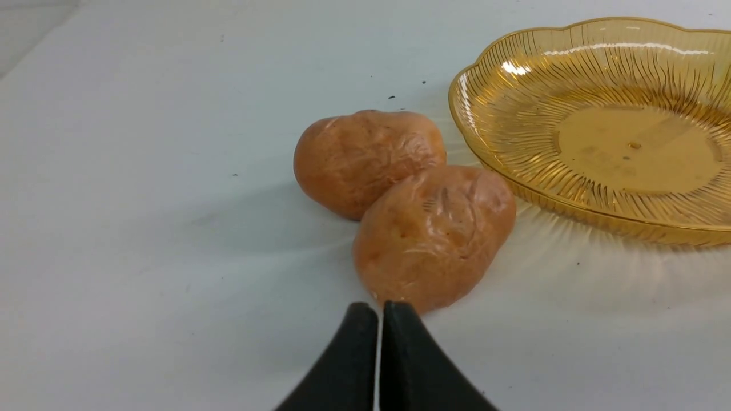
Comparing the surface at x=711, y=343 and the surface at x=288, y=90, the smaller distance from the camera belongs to the surface at x=711, y=343.
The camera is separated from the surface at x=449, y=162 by 35 cm.
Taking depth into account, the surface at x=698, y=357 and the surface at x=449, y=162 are 18 cm apart.
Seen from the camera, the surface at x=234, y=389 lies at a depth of 24 cm.
